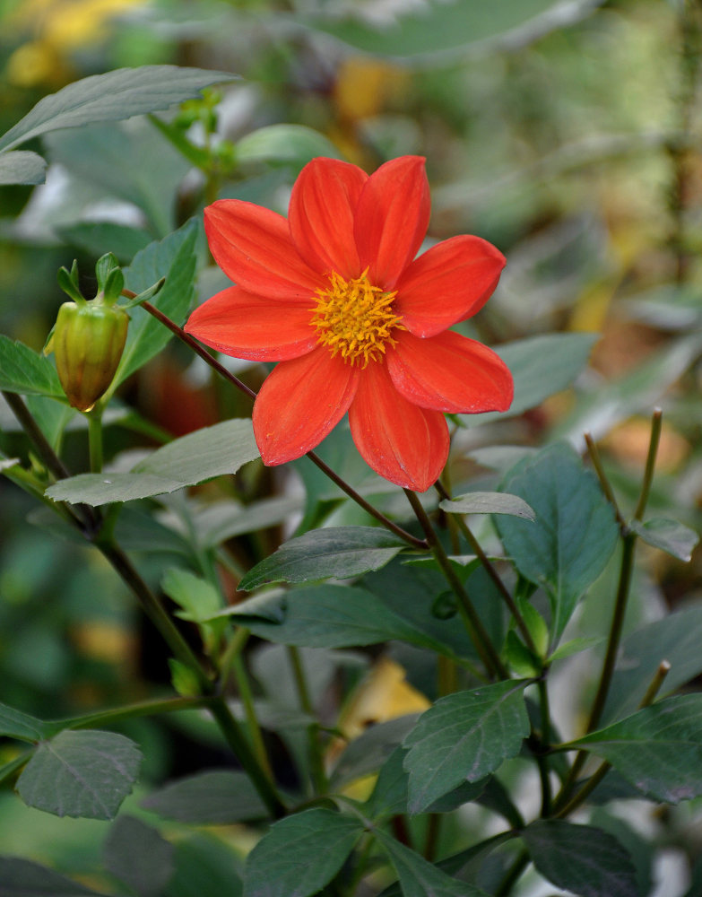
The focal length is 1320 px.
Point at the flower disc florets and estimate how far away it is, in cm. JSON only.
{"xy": [355, 318], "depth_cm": 28.3}
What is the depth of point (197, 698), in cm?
31.3
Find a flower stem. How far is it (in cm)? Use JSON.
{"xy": [619, 607], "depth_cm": 31.0}
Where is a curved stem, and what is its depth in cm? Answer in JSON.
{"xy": [252, 395], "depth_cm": 28.2}
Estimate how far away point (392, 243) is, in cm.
28.1
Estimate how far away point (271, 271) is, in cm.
29.0
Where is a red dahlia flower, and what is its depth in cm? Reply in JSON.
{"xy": [355, 317], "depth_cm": 28.3}
